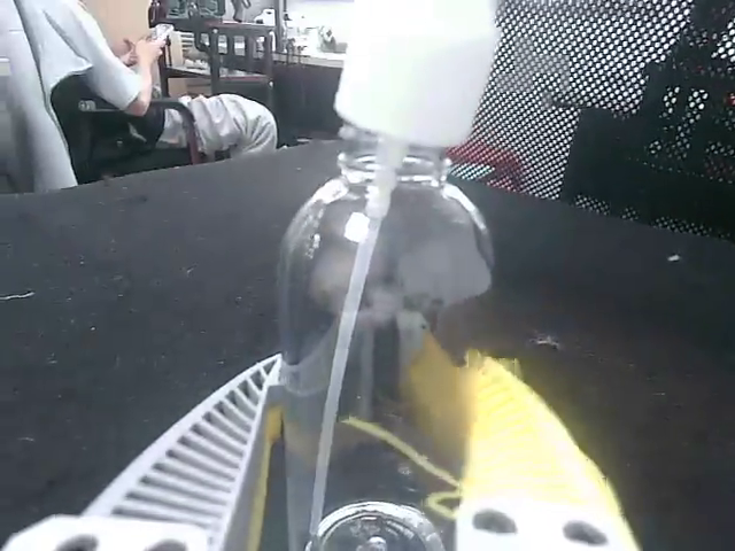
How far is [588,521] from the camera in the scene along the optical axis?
7.5cm

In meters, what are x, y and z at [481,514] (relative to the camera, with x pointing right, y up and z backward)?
(0.019, -0.035, -0.076)

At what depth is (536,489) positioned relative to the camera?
8.3 cm

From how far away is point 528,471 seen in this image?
8.7cm

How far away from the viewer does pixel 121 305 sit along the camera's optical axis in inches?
13.30

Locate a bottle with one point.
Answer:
[379, 277]

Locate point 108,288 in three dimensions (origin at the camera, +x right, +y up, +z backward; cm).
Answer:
(-16.5, -1.3, -35.4)

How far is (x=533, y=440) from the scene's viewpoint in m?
0.09

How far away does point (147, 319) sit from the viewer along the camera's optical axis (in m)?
0.33

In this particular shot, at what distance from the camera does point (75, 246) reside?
403 mm

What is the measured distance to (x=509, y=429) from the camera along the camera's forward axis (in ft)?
0.31
